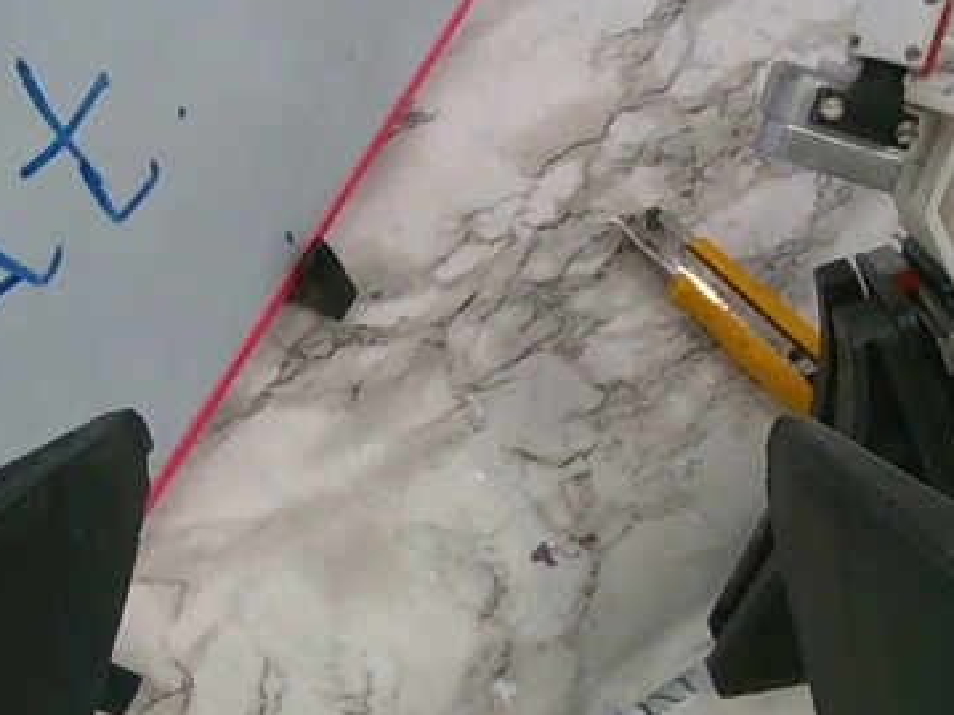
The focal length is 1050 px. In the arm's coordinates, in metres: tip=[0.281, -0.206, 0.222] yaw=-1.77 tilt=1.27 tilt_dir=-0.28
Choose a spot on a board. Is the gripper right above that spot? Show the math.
Board: pixel (256, 3)
Where the gripper would land: (319, 603)
Gap right in the image ≈ -0.037 m
Gap up in the image ≈ 0.143 m
Image right, in the arm's axes = (cos(yaw), sin(yaw)) = (cos(-1.77), sin(-1.77)) = (-0.198, -0.980)
Image up, in the arm's axes = (-sin(yaw), cos(yaw)) = (0.980, -0.198)
Move = gap right × image right + gap up × image up = -0.037 × (-0.198, -0.980) + 0.143 × (0.980, -0.198) = (0.147, 0.008) m
Goal = tip + move = (0.281, -0.206) + (0.147, 0.008) = (0.428, -0.198) m
Distance to move = √(0.147² + 0.008²) = 0.147 m
Lined up (within 0.02 m)? 0.147 ≥ 0.02, so no
